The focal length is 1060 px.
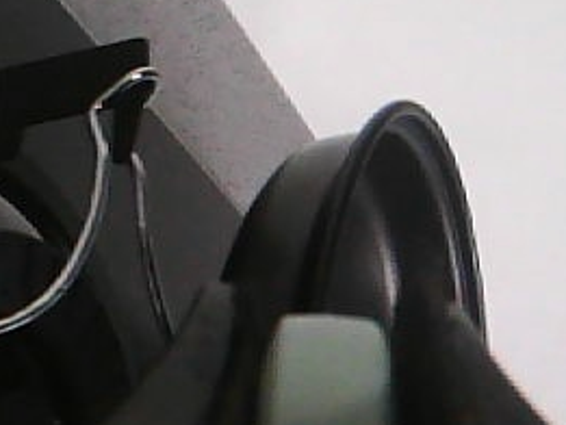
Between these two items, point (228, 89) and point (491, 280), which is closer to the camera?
point (228, 89)

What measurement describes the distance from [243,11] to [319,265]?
37.4 cm

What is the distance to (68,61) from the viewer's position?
30.1cm

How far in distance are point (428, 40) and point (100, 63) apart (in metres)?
0.261

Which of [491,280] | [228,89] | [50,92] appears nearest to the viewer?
[50,92]

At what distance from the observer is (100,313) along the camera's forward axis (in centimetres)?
28.6

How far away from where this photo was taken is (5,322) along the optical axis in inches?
9.38

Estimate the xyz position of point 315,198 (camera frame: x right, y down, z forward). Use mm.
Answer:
(5, -2, 173)

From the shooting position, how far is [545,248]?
0.680 m

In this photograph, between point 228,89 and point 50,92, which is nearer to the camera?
point 50,92

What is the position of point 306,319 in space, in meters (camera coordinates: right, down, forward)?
(0.002, 0.011, 0.110)

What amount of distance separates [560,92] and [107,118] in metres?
0.275

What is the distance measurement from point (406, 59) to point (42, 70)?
0.884 feet

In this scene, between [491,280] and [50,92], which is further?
[491,280]

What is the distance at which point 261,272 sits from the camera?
0.162m

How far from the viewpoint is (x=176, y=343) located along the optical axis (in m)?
0.107

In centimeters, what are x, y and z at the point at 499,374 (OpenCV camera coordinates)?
(2.0, 1.5, 10.1)

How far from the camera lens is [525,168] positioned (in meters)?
0.606

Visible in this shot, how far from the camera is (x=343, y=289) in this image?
22.2cm

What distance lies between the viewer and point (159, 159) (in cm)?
41.9

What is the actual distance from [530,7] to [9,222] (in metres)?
0.286

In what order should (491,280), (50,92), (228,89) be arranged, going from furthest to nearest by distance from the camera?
(491,280) → (228,89) → (50,92)

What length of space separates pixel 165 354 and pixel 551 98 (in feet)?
1.563
